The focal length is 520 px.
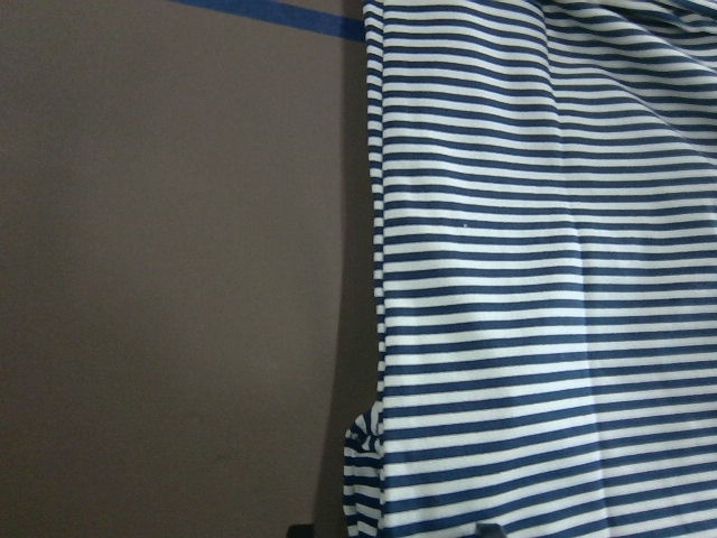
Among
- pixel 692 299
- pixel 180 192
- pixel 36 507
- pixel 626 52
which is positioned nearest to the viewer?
pixel 36 507

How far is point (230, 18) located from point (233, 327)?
0.12 m

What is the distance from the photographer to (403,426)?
16.5 cm

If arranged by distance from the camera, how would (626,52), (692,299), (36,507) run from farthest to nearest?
(626,52) → (692,299) → (36,507)

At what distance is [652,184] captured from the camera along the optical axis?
0.22 metres

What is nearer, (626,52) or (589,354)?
(589,354)

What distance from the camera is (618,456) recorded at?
18.8 centimetres

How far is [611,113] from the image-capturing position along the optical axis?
22.3 cm

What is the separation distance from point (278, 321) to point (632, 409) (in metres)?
0.14

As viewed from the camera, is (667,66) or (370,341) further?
(667,66)

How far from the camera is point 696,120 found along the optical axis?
0.23 meters

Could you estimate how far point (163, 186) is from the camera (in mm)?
182

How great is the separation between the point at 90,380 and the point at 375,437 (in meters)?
0.09

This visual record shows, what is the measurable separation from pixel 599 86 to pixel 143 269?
0.657ft

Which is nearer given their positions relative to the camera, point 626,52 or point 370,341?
point 370,341

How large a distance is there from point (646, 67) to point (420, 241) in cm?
14.0

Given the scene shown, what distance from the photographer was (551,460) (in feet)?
0.58

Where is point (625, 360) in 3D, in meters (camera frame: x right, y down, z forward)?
(0.102, 0.034, 0.199)

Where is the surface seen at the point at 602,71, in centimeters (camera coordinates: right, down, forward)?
(10.7, -8.8, 22.8)

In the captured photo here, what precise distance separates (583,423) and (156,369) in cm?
14.8

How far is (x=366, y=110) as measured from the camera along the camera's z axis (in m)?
0.20

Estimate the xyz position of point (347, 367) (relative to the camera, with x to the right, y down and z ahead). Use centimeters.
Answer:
(-0.4, 3.3, 17.9)

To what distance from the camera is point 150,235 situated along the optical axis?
0.18 m
